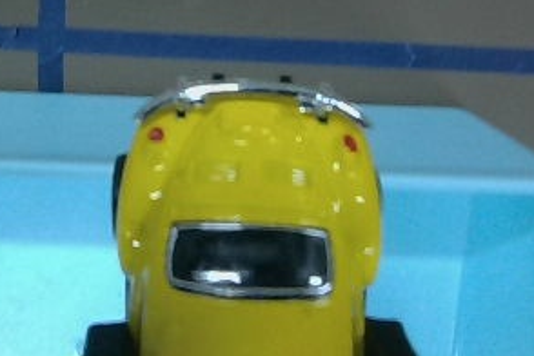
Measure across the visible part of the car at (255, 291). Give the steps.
Real span ≈ 4.0 cm
Edge pixels: (128, 291), (364, 291)
Span in pixels = 364 − 128 = 236 px
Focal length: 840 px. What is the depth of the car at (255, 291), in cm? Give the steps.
Depth = focal length × real span ÷ span in pixels = 840 × 4.0 ÷ 236 = 14.2 cm
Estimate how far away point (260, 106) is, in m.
0.147
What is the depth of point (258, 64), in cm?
32.4
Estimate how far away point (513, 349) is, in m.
0.292
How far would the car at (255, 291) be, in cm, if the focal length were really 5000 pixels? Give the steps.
Depth = focal length × real span ÷ span in pixels = 5000 × 4.0 ÷ 236 = 84.7 cm
